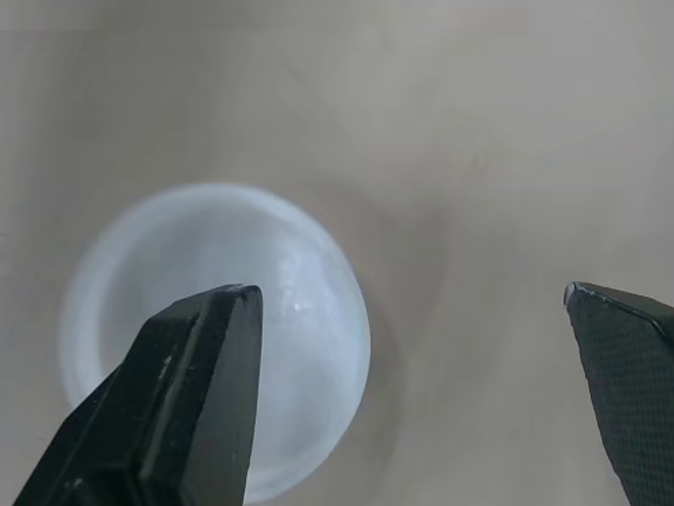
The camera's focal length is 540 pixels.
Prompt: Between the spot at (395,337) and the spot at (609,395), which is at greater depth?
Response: the spot at (395,337)

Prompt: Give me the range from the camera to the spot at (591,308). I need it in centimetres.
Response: roughly 8.7 cm

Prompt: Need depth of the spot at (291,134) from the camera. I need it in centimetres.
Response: roughly 11.8 cm

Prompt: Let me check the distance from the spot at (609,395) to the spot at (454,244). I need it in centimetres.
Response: roughly 4.4 cm

